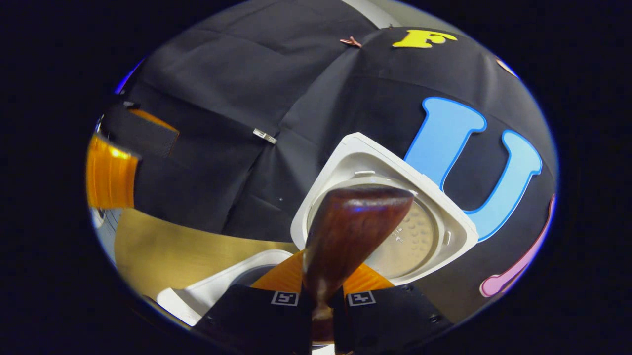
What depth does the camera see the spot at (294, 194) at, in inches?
13.2 in

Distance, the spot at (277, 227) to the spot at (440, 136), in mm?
424 mm

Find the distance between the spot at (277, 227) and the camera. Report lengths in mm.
397 mm

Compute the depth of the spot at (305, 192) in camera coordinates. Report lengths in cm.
31.6 cm

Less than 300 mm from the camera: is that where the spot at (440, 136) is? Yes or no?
Yes

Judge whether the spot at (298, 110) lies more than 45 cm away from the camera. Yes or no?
No

